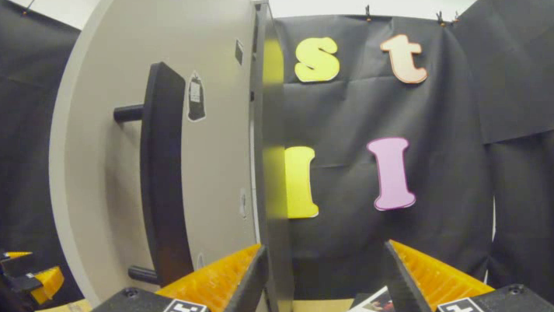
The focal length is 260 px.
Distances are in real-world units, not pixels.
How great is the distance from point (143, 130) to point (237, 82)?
28.5cm

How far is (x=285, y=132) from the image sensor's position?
88.9cm

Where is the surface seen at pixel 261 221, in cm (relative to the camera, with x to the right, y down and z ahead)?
(-2.9, 12.7, 41.4)

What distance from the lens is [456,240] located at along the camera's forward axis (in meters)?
0.704

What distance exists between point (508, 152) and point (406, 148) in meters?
0.395

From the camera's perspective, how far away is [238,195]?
1.143 feet

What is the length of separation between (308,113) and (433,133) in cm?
47.6

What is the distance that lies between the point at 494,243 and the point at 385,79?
0.878m

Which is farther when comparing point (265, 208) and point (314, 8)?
point (314, 8)

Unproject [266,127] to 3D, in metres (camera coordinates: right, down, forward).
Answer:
(-0.021, -0.058, 0.457)

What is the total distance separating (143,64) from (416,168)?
2.856 feet

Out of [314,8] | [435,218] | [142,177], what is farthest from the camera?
[314,8]

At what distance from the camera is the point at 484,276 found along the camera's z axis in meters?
0.646

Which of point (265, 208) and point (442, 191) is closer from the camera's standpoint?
point (265, 208)

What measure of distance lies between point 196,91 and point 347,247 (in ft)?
2.615

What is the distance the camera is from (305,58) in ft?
3.040

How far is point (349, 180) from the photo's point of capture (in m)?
0.830

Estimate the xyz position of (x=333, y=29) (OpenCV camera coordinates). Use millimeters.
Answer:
(225, -623, 932)

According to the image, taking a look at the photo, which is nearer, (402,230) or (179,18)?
(179,18)

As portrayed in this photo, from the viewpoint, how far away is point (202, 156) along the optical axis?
9.35 inches

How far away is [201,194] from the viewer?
0.230 metres

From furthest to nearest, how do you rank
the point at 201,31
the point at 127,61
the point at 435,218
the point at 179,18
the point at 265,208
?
the point at 435,218 > the point at 265,208 > the point at 201,31 > the point at 179,18 > the point at 127,61

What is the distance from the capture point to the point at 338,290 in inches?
31.48
